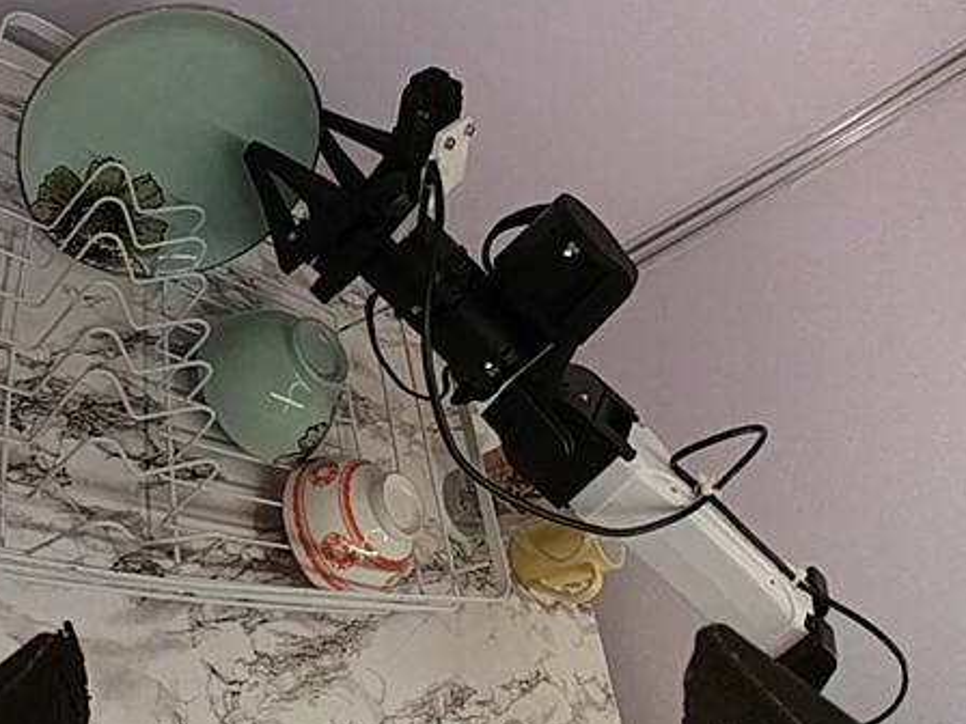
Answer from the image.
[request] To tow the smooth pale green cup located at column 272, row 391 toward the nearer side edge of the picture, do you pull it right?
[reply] No.
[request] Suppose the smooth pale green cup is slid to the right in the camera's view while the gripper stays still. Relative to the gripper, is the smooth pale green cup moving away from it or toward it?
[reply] Toward it.
